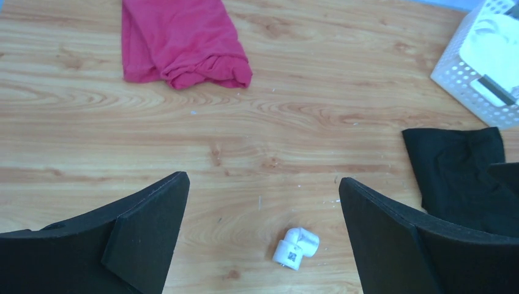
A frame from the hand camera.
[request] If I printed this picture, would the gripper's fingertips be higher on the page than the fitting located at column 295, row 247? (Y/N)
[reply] Y
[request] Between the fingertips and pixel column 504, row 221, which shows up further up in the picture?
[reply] the fingertips
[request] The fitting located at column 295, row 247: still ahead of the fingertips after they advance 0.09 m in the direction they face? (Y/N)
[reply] N
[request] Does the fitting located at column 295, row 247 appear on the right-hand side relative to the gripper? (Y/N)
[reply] Y
